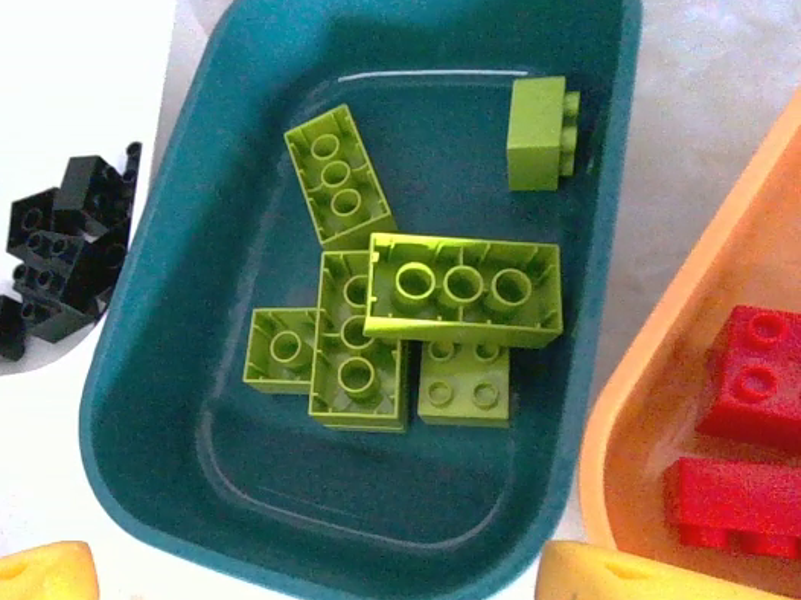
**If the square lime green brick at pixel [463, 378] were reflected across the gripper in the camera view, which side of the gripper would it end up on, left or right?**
left

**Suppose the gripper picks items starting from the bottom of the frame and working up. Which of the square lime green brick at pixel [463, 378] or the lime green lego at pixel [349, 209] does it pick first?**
the square lime green brick

